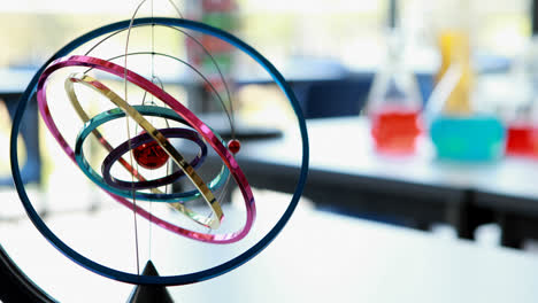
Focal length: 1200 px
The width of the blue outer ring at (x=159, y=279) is 20.0 centimeters.
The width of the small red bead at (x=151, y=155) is 2.4 centimeters.
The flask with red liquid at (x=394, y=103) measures 7.1 centimeters across.
